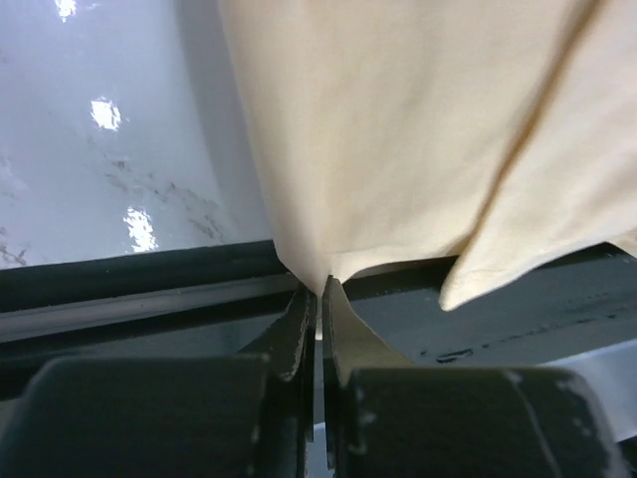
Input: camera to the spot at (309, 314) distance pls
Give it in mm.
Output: About 106 mm.
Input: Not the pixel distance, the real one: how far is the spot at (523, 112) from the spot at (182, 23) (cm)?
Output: About 9.9 cm.
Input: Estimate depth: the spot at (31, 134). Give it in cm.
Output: About 8.9 cm.
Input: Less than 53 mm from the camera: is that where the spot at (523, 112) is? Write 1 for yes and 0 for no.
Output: 0
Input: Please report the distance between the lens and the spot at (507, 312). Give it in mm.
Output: About 216 mm.
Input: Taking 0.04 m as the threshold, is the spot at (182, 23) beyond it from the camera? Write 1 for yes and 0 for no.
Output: 1
